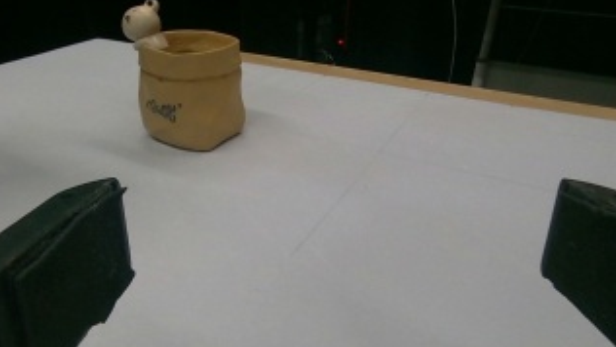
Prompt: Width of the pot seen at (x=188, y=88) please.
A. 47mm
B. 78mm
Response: B. 78mm

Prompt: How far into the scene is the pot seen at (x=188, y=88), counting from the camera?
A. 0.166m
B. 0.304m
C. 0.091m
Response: B. 0.304m

